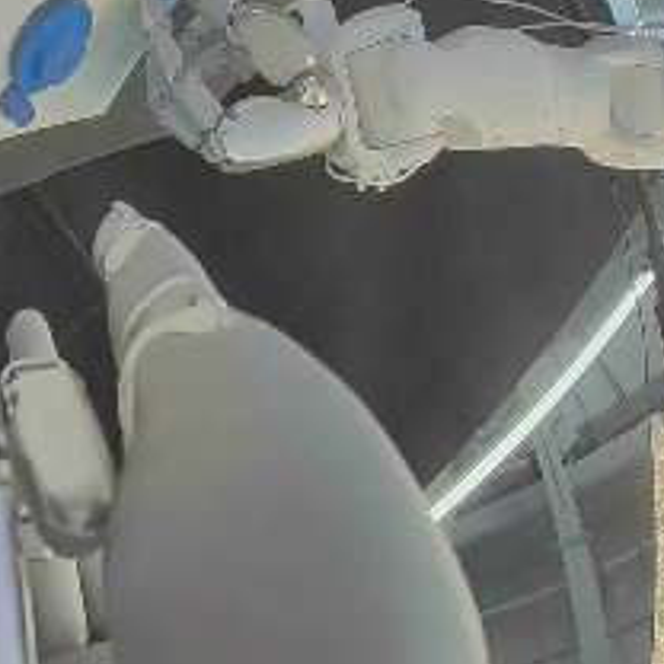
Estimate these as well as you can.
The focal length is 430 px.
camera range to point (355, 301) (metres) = 1.168
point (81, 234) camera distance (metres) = 0.917
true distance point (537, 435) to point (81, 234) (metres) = 2.666
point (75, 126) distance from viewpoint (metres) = 0.348
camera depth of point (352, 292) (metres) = 1.160
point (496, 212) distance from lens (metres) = 1.225
